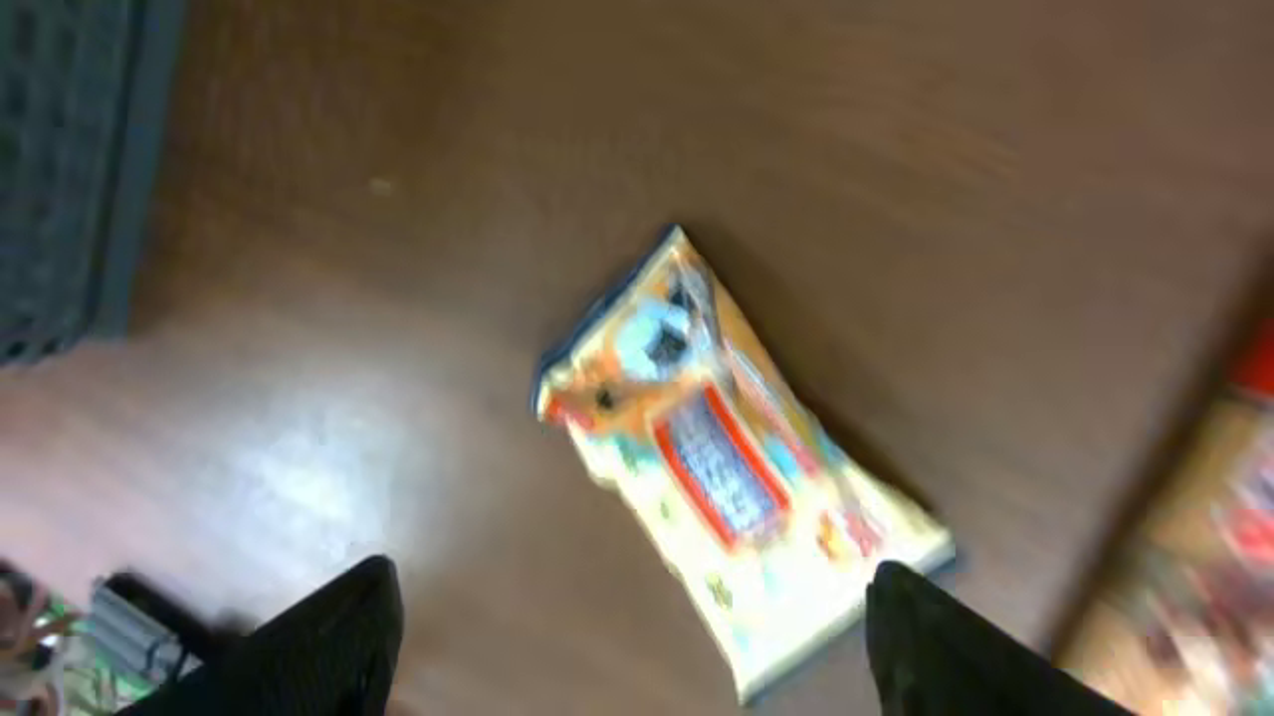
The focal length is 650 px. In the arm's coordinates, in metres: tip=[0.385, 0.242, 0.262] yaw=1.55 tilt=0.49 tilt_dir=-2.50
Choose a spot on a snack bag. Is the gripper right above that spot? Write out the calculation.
Snack bag: at (777, 526)
Going straight down, the gripper lands at: (785, 404)
Error right in the image ≈ -0.002 m
Error up in the image ≈ -0.063 m
Image right, in the arm's axes = (cos(yaw), sin(yaw)) = (cos(1.55), sin(1.55)) = (0.021, 1.000)
Image up, in the arm's axes = (-sin(yaw), cos(yaw)) = (-1.000, 0.021)
Move = error right · image right + error up · image up = -0.002 · (0.021, 1.000) + (-0.063) · (-1.000, 0.021) = (0.063, -0.003) m
New position = tip + move = (0.385, 0.242) + (0.063, -0.003) = (0.448, 0.239) m
Distance to move = √(0.063² + (-0.003)²) = 0.063 m
Lined up (within 0.02 m)? 0.063 ≥ 0.02, so no
